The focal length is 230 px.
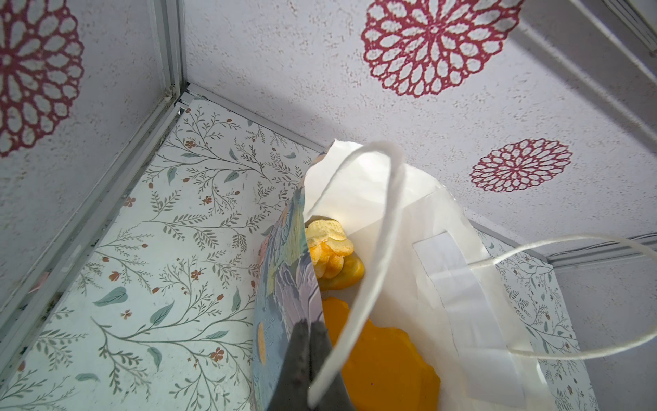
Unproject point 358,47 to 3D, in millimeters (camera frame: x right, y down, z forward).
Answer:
(80, -237, 374)

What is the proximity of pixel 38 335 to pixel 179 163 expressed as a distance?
25.9 cm

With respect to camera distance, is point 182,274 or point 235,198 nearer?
point 182,274

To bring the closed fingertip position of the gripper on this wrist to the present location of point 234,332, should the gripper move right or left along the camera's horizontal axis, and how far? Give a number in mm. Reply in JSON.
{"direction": "left", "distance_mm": 106}

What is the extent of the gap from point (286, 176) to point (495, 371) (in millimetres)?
386

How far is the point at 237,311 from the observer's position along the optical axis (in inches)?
13.44

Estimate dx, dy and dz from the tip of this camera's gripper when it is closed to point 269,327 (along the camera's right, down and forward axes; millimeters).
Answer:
(-29, 36, 78)

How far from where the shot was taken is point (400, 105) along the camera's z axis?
1.441ft

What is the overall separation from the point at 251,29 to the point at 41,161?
334 millimetres

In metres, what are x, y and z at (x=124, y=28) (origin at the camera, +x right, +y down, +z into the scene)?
(-0.259, -0.230, 0.322)

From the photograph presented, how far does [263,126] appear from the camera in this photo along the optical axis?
493 millimetres

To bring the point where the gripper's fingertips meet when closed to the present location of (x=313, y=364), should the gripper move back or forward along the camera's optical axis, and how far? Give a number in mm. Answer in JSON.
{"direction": "back", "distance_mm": 21}

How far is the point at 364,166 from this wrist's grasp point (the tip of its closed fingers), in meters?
0.155

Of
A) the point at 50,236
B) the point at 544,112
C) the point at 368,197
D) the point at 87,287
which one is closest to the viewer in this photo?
the point at 368,197

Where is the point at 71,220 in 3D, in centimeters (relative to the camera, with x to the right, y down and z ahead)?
(-35.5, 2.5, 34.3)

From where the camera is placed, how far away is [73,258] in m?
0.301

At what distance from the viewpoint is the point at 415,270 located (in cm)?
24.2

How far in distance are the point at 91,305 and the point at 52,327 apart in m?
0.037

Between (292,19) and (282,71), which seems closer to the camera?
(292,19)

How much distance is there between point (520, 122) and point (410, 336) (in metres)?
0.429

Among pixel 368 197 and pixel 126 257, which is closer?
pixel 368 197

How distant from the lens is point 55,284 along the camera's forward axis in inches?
11.38

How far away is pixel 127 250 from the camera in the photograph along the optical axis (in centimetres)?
31.9

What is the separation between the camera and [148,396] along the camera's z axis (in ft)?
0.894

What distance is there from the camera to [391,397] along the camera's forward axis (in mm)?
213

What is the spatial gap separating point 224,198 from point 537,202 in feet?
2.440

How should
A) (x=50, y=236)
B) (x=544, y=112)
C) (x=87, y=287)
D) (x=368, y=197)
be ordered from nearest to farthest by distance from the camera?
1. (x=368, y=197)
2. (x=87, y=287)
3. (x=50, y=236)
4. (x=544, y=112)
